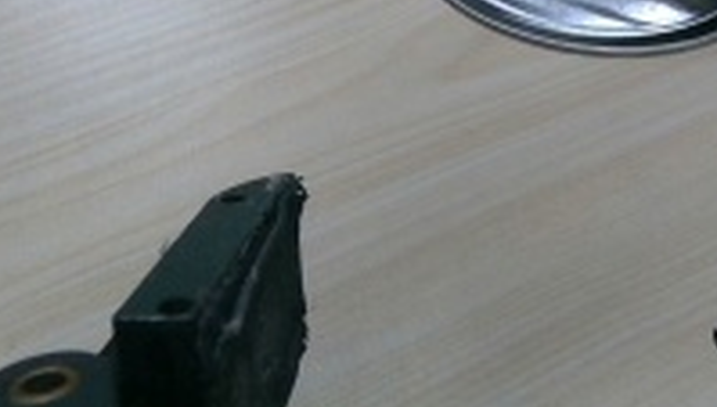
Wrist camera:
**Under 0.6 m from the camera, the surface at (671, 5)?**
yes

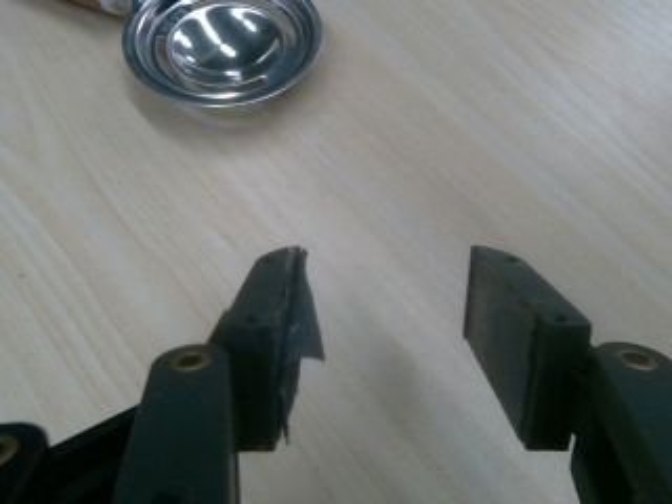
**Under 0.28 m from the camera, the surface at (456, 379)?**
yes

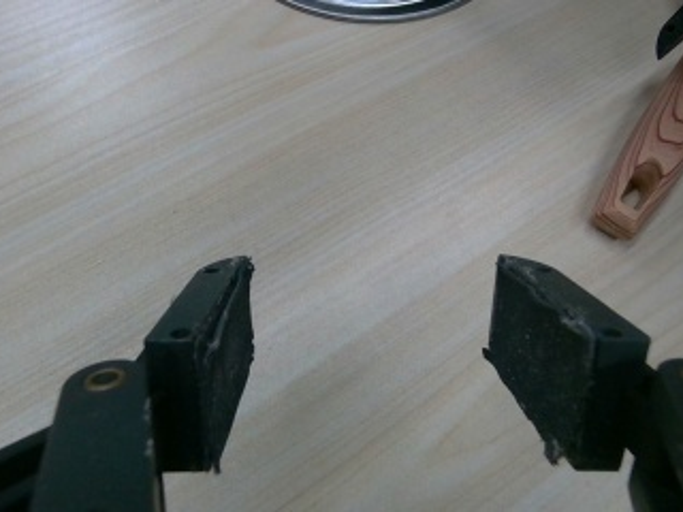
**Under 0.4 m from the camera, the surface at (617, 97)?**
yes

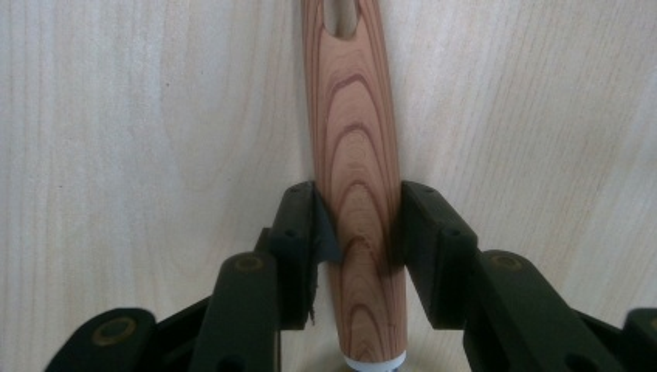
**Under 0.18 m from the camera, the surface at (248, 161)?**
yes

